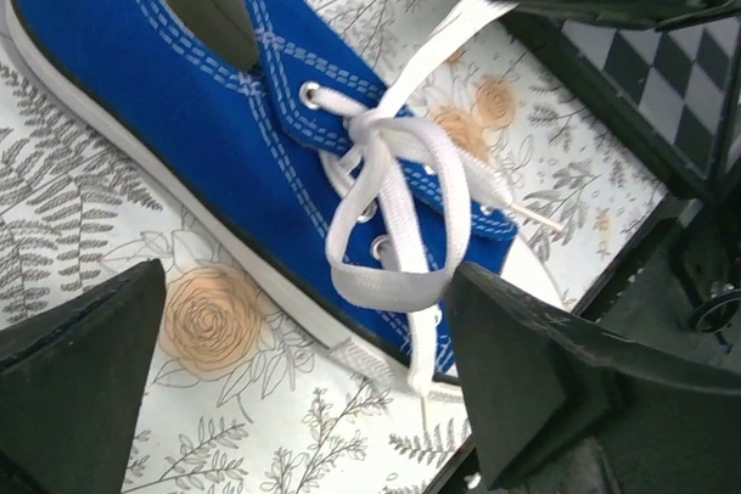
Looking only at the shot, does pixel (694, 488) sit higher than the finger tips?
No.
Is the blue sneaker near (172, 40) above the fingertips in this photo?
Yes.
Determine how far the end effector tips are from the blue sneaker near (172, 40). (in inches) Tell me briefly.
The blue sneaker near (172, 40) is located 3.0 inches from the end effector's fingertips.
